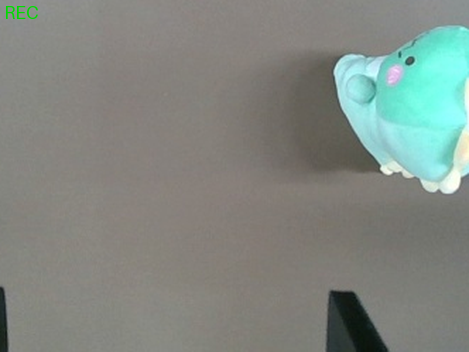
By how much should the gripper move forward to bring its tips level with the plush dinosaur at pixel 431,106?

10 inches

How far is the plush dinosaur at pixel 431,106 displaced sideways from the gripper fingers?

Right 7 inches

